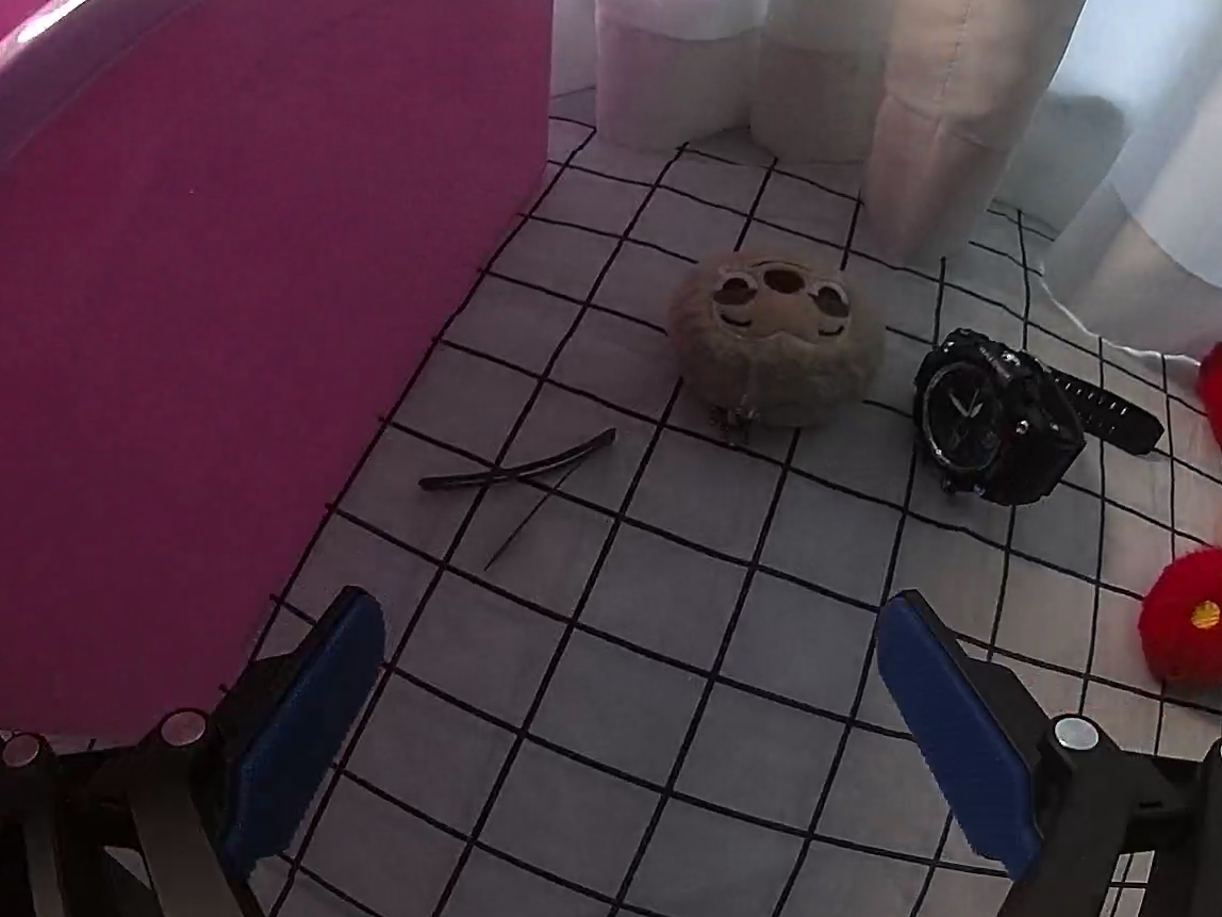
Is the watch's center x pixel coordinate greater than the sloth charm's?
yes
Which way, left or right, should you tell someone standing in front of the camera and facing it to turn so the watch is straight ahead?
left
Interpolating halfway from the hairpins toward the sloth charm, is the new point to the left or right of where you started?
right
